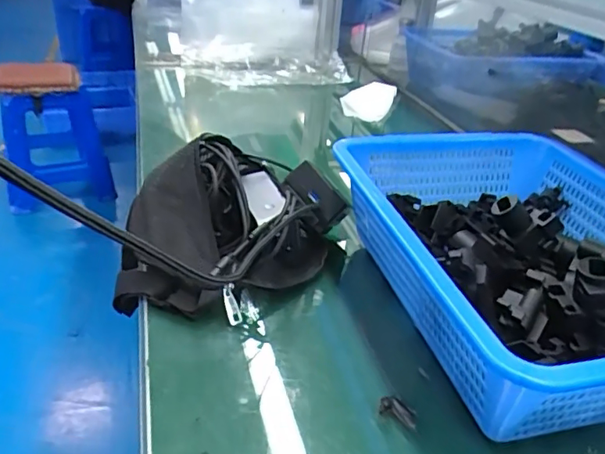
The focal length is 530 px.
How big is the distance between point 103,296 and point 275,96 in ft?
3.170

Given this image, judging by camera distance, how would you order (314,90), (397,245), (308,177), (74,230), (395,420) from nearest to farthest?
(395,420) < (397,245) < (308,177) < (314,90) < (74,230)

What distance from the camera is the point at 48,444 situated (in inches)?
50.15

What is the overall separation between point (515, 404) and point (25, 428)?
1316 millimetres

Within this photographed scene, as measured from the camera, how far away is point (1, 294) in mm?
1847

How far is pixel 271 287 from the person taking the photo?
1.836ft

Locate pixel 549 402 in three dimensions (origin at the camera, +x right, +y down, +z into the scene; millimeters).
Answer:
(174, 124, 376)

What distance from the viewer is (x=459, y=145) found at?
25.65 inches

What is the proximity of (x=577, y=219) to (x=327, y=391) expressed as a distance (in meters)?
0.376

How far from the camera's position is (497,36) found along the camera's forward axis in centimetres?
111.0

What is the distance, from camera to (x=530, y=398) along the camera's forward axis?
14.48 inches

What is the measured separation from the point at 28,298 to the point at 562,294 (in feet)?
5.865

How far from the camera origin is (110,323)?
1.686 meters

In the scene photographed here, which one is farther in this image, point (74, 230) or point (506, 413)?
point (74, 230)

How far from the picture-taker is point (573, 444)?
46.1cm

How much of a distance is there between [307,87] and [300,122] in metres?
0.172

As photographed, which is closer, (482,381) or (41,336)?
(482,381)

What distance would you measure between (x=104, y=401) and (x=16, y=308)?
23.70 inches

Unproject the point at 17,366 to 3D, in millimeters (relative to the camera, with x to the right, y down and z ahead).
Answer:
(-820, 401, 1531)

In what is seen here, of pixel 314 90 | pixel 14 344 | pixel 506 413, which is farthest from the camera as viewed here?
pixel 14 344

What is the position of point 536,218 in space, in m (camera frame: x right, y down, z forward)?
(0.238, -0.008, 0.541)

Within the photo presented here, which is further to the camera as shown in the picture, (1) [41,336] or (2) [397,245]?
(1) [41,336]

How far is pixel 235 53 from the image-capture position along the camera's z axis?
4.321 feet
